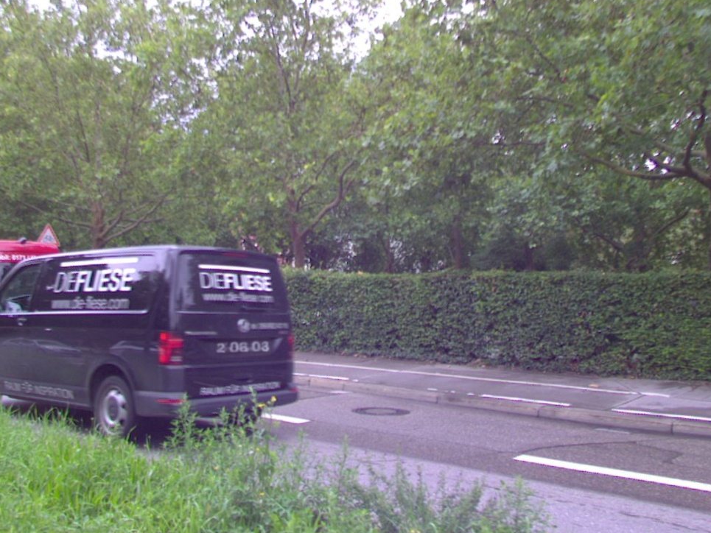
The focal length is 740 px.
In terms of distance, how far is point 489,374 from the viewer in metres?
13.4

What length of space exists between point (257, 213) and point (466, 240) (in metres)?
36.8

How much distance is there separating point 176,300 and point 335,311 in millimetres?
1539

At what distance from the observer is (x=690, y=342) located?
12.1m

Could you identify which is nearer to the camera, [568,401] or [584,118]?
[568,401]

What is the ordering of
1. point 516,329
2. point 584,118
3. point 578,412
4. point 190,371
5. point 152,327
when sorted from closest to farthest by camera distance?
1. point 190,371
2. point 152,327
3. point 578,412
4. point 584,118
5. point 516,329

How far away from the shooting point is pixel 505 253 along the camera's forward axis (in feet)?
153

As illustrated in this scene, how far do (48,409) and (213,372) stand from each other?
4.22 metres

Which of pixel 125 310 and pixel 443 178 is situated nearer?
pixel 125 310

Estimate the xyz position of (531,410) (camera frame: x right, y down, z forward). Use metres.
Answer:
(2.39, 1.91, 10.07)

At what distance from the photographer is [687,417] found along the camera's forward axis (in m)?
9.06

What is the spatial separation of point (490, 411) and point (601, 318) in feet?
12.1

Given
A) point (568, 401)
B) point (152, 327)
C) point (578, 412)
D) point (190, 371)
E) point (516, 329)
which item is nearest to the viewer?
point (190, 371)

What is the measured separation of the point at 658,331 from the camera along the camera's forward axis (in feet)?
40.9

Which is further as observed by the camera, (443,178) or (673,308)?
(443,178)

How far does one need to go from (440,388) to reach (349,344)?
15.7 ft

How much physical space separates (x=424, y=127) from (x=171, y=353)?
397 inches

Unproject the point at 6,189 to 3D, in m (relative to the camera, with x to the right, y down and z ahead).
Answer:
(-14.63, -3.13, 30.42)

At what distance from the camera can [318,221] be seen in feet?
73.5

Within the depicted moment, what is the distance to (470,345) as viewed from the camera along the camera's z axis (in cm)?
1471

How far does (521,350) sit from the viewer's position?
14.1 m

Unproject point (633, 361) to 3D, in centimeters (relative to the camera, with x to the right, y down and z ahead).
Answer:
(480, 159, 1287)

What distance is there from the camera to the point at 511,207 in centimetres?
3815
